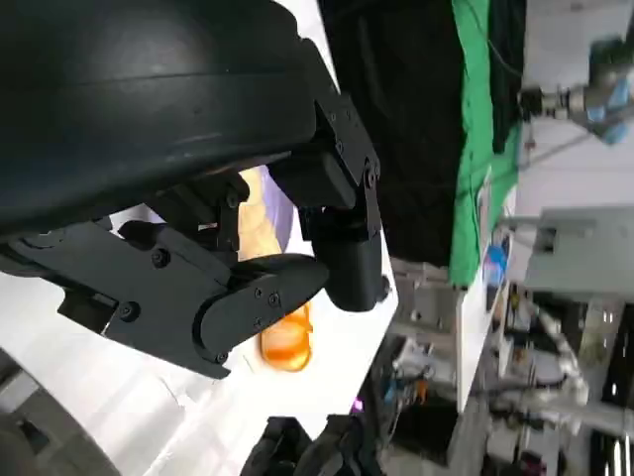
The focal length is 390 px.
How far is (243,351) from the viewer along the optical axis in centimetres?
45.5

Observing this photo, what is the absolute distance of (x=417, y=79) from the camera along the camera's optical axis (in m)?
0.857

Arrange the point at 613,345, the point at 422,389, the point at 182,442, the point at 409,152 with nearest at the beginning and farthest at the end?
the point at 182,442, the point at 409,152, the point at 422,389, the point at 613,345

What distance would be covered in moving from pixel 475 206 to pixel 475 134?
0.614ft

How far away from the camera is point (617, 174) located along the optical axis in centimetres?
159.3

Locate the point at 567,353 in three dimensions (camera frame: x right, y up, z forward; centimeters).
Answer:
(124.7, -58.3, 196.7)

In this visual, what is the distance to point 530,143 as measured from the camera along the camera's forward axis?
5.060 ft

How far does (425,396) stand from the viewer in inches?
92.52

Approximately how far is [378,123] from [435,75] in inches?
6.69

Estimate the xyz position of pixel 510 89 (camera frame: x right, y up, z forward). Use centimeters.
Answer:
(53.9, 43.1, 110.8)

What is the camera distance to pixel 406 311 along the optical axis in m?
2.808

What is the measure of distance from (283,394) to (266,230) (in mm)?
254

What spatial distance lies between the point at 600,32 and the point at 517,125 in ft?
1.753

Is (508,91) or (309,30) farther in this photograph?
(508,91)

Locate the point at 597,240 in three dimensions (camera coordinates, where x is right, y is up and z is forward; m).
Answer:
(0.942, -0.003, 1.320)

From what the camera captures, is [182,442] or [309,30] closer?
[182,442]

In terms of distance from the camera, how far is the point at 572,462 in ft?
10.237

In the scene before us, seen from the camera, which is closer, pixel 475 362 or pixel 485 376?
pixel 475 362

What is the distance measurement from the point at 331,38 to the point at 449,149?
37.7cm

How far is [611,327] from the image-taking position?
13.701 feet

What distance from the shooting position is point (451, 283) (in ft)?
3.616

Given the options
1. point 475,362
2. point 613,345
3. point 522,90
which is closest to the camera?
point 522,90

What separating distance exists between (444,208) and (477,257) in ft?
0.654
